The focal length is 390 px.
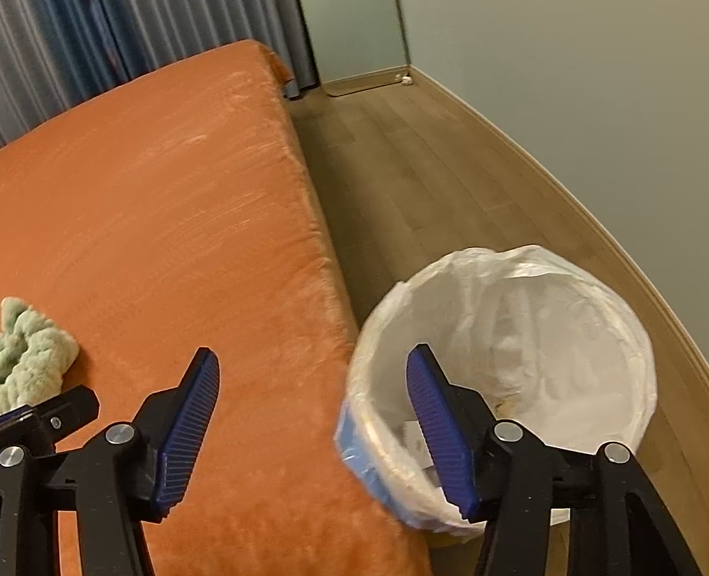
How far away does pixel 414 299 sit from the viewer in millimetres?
354

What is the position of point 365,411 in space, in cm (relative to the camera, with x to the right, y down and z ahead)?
(0.9, 8.8, 27.2)

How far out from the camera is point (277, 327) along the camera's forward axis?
383 mm

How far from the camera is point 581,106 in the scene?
0.865 m

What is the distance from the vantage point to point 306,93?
1.942 m

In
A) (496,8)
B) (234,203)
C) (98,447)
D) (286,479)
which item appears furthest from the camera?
(496,8)

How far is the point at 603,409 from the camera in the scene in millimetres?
307

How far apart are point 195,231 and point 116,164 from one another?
39.9 cm

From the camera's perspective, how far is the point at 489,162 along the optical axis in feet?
4.357

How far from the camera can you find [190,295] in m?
0.422

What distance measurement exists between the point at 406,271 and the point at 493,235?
0.292 meters

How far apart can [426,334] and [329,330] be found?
9.7 cm

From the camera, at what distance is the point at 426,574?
26.0 centimetres

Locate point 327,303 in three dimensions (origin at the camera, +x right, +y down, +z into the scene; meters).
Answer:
(-0.028, 0.016, 0.411)

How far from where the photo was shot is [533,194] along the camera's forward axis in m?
1.185

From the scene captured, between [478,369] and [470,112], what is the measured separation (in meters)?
1.347

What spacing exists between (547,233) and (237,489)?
1088 millimetres

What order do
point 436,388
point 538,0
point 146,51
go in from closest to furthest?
point 436,388, point 538,0, point 146,51

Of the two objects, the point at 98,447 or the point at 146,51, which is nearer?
the point at 98,447

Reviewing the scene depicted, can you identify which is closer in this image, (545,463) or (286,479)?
(545,463)

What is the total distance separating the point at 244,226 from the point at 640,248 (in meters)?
0.958

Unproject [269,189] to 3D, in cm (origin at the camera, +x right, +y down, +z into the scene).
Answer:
(-11.9, -13.9, 53.9)

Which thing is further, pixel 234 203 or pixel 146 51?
pixel 146 51
